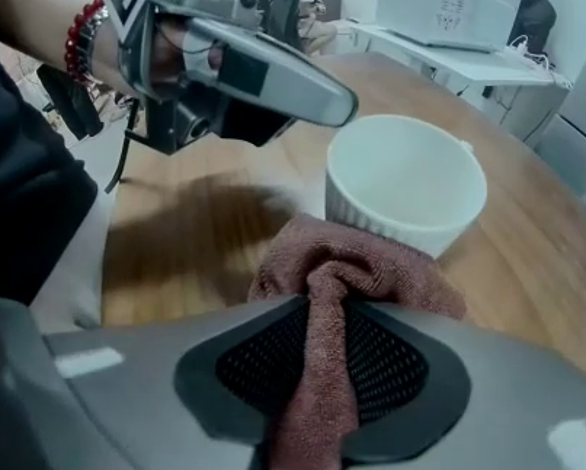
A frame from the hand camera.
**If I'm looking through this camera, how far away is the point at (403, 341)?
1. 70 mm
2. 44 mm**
1.

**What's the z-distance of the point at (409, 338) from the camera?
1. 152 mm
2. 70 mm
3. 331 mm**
2.

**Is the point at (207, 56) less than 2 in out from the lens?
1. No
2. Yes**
1.

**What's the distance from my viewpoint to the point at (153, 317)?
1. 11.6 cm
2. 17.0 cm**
2.

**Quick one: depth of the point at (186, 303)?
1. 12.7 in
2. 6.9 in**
2.

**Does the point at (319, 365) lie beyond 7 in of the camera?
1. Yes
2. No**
2.

